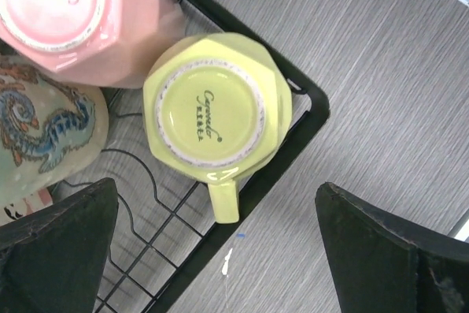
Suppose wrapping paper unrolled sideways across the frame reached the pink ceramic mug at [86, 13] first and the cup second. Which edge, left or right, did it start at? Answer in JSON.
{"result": "left"}

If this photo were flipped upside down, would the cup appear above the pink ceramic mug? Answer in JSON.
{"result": "yes"}

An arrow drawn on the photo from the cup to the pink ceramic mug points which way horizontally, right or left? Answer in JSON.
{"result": "left"}

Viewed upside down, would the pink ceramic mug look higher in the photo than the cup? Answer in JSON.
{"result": "no"}

